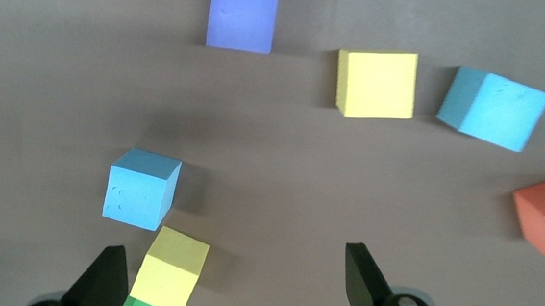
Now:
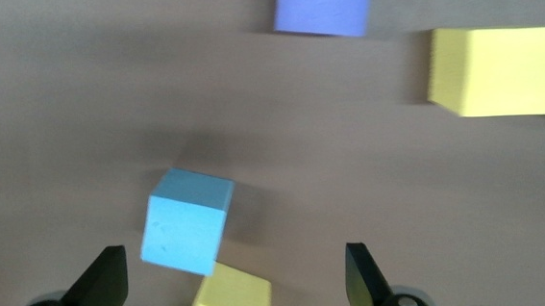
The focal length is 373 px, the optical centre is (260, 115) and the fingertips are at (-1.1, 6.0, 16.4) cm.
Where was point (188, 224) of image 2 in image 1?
[139, 189]
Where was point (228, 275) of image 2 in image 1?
[173, 236]
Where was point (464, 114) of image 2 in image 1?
[345, 116]
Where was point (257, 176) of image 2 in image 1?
[200, 158]
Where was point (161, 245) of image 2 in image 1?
[118, 205]
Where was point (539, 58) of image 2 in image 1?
[401, 76]
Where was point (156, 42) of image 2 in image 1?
[124, 48]
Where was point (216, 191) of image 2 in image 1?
[167, 168]
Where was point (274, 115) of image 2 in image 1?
[214, 111]
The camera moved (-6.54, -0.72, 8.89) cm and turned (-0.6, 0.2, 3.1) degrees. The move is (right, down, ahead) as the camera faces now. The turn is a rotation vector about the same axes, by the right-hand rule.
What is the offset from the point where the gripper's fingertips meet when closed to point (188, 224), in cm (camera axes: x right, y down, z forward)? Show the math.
Match in image 1: (139, 189)
Lens distortion: small
Without the rotation = (139, 189) rotated by (0.6, -0.2, -3.1) degrees = (142, 191)
Disparity in x = 142 - 188 = -46 px
Pixels from centre = 142 - 260 = -118 px
Depth = (focal length * move right - pixels from centre * move ahead) / disparity = (373 * (-6.54) - (-118) * 8.89) / (-46) = (-2439.42 - (-1049.02)) / (-46) = -1390.4 / (-46) = 30.2 cm
Right of the camera = (x - centre x) * depth / focal length = (188 - 260) * 30.2 / 373 = -5.8 cm
Down from the camera = (y - centre y) * depth / focal length = (224 - 115) * 30.2 / 373 = 8.8 cm
From the fingertips = (right, down, depth) - fingertips = (-5.8, 8.8, 30.2) - (-1.1, 6.0, 16.4) = (-4.7, 2.8, 13.8) cm
Between the fingers? no
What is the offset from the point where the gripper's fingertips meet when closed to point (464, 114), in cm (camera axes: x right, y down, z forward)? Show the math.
Match in image 1: (345, 116)
Lens distortion: small
Without the rotation = (345, 116) rotated by (0.6, -0.2, -3.1) degrees = (343, 108)
Disparity in x = 343 - 464 = -121 px
Pixels from centre = 343 - 260 = 83 px
Depth = (focal length * move right - pixels from centre * move ahead) / disparity = (373 * (-6.54) - 83 * 8.89) / (-121) = (-2439.42 - 737.87) / (-121) = -3177.29 / (-121) = 26.3 cm
Right of the camera = (x - centre x) * depth / focal length = (464 - 260) * 26.3 / 373 = 14.4 cm
Down from the camera = (y - centre y) * depth / focal length = (114 - 115) * 26.3 / 373 = -0.1 cm
From the fingertips = (right, down, depth) - fingertips = (14.4, -0.1, 26.3) - (-1.1, 6.0, 16.4) = (15.5, -6.1, 9.9) cm
Between the fingers? no
